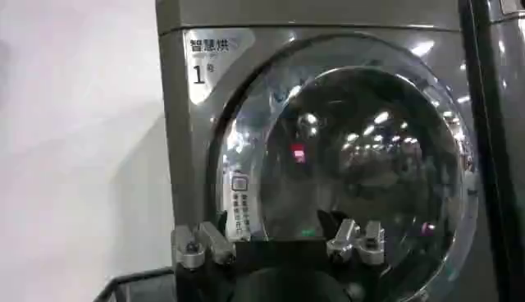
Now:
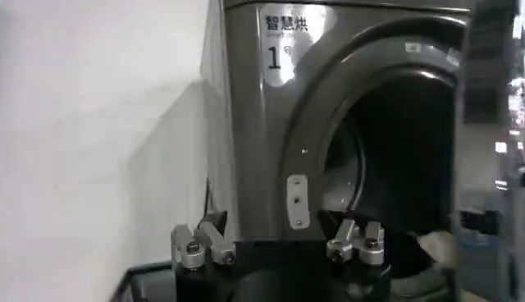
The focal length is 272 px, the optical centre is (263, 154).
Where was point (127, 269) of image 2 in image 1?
[111, 279]
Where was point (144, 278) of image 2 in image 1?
[131, 287]
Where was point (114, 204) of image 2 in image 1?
[99, 218]
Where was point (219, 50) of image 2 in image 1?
[158, 71]
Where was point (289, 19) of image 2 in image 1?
[211, 41]
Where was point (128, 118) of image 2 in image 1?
[112, 136]
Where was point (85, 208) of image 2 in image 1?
[72, 222]
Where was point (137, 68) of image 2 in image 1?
[120, 90]
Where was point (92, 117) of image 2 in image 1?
[78, 137]
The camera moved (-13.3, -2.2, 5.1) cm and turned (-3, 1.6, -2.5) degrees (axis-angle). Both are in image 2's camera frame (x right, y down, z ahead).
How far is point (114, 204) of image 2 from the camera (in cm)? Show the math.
Match in image 1: (99, 218)
Lens distortion: small
Without the rotation = (99, 218) rotated by (3, -1.6, 2.5) degrees = (88, 197)
Disparity in x = 88 - 114 = -26 px
Pixels from centre = 88 - 263 = -175 px
Depth = (focal length * move right - pixels from centre * move ahead) / disparity = (272 * (-13.3) - (-175) * 5.1) / (-26) = (-3617.6 - (-892.5)) / (-26) = -2725.1 / (-26) = 104.8 cm
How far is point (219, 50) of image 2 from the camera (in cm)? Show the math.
Match in image 1: (158, 71)
Lens distortion: small
Without the rotation = (158, 71) rotated by (3, -1.6, 2.5) degrees = (151, 49)
Disparity in x = 151 - 219 = -68 px
Pixels from centre = 151 - 263 = -112 px
Depth = (focal length * move right - pixels from centre * move ahead) / disparity = (272 * (-13.3) - (-112) * 5.1) / (-68) = (-3617.6 - (-571.2)) / (-68) = -3046.4 / (-68) = 44.8 cm
